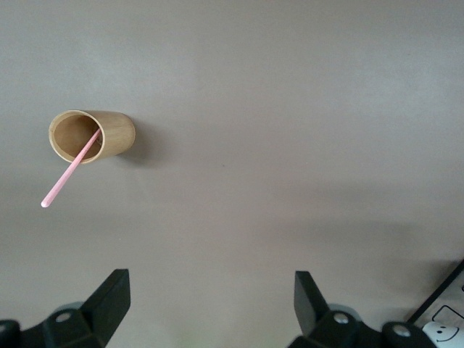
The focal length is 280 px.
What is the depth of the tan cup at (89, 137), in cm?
45.3
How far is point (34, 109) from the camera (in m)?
0.523
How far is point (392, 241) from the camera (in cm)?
56.4
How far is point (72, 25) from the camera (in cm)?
49.0
